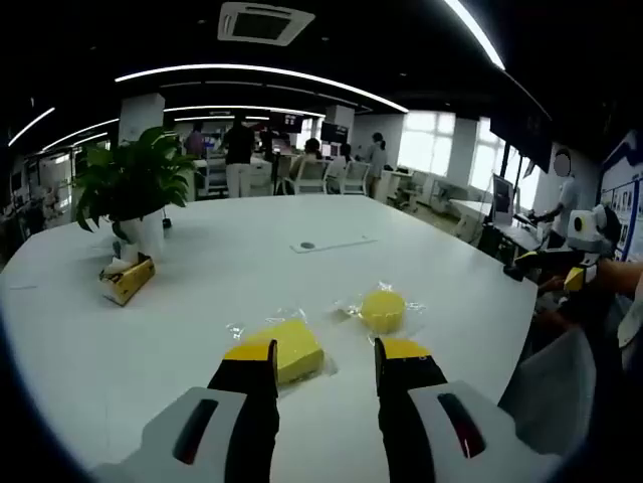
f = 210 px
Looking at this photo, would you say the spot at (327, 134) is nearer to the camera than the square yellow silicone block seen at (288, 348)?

no

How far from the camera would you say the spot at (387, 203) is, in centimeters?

That's 469.3 cm.

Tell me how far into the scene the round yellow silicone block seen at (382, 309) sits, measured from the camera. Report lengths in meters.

0.345 m.

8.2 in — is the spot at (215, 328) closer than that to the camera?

no

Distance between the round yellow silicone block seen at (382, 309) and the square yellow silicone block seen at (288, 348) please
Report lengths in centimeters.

About 17.5 cm, straight-line.

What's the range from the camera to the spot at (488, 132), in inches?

Roughly 129.3 in.

